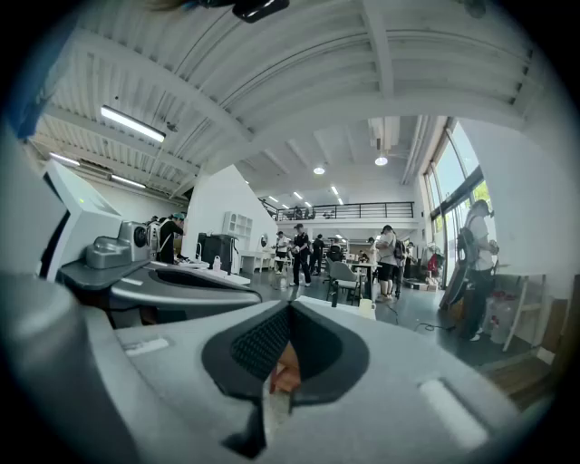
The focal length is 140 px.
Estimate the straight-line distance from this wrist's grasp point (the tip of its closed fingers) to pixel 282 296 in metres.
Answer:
2.621

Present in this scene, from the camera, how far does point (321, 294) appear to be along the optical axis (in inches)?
109.69

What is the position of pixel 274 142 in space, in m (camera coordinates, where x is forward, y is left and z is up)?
(1.762, 0.264, 1.319)

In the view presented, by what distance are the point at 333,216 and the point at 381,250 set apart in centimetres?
478.1

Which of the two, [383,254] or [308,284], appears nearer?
[383,254]

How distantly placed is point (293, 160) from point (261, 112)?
228.88 inches

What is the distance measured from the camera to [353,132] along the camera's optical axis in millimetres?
4488

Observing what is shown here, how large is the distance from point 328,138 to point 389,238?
499.6 cm

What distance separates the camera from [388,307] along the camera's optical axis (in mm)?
1982

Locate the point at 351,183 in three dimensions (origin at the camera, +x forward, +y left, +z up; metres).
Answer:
(6.728, -3.140, 2.672)

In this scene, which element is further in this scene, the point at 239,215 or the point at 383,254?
the point at 239,215

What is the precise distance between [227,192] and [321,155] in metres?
4.916

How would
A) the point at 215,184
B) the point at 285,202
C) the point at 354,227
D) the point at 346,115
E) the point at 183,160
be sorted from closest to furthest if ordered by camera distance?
the point at 346,115 → the point at 183,160 → the point at 215,184 → the point at 354,227 → the point at 285,202

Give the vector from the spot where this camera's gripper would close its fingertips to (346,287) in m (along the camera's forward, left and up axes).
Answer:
(1.858, -0.852, -0.792)

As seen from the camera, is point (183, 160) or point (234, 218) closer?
point (183, 160)

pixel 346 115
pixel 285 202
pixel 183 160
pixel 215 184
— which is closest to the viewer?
pixel 346 115

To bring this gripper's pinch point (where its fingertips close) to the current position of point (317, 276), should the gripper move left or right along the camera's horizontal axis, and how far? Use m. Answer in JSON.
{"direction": "right", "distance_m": 0.993}

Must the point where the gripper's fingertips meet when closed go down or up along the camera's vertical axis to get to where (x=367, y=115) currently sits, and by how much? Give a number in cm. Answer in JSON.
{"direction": "up", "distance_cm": 134.1}

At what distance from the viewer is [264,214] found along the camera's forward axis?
18.466 feet

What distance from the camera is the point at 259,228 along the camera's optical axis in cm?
533.6

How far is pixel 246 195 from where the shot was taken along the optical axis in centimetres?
472.0

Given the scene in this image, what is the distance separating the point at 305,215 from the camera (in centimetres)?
744.6

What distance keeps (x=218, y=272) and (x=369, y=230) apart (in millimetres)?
6565

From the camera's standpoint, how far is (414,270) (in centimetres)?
414.0

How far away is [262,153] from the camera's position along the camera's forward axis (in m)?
6.132

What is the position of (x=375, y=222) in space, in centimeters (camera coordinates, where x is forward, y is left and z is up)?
(581.0, -389.7, 51.7)

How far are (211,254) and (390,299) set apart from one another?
151.71 inches
